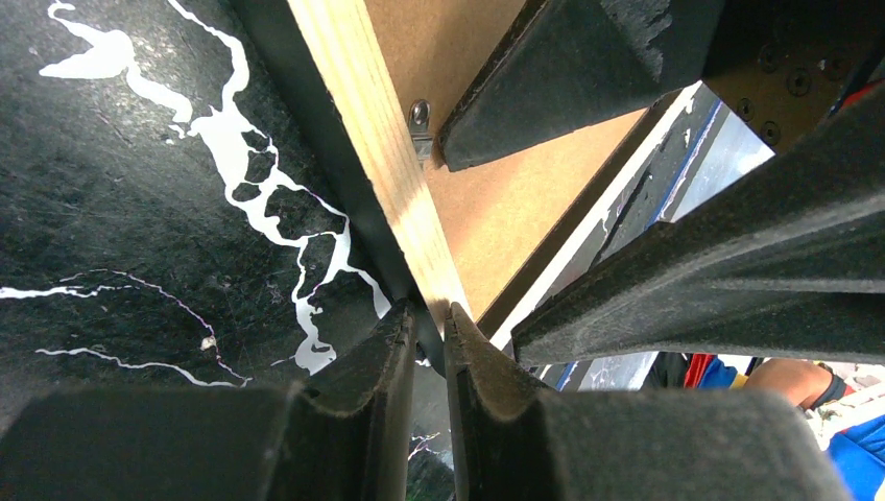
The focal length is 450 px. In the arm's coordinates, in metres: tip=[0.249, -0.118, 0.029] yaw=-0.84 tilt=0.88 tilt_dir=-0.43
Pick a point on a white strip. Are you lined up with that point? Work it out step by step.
White strip: pixel (631, 167)
Going straight down, the gripper lands at: (426, 308)
Offset right in the picture ≈ 0.152 m
Offset up in the picture ≈ 0.006 m
Picture right, in the arm's axes = (cos(yaw), sin(yaw)) = (cos(-0.84), sin(-0.84)) = (0.667, -0.745)
Picture up, in the arm's axes = (-sin(yaw), cos(yaw)) = (0.745, 0.667)
Move = offset right × picture right + offset up × picture up = 0.152 × (0.667, -0.745) + 0.006 × (0.745, 0.667) = (0.106, -0.109) m
New position = tip + move = (0.249, -0.118) + (0.106, -0.109) = (0.355, -0.227) m
Distance to move = √(0.106² + (-0.109)²) = 0.152 m
Lined up (within 0.02 m)? 0.152 ≥ 0.02, so no
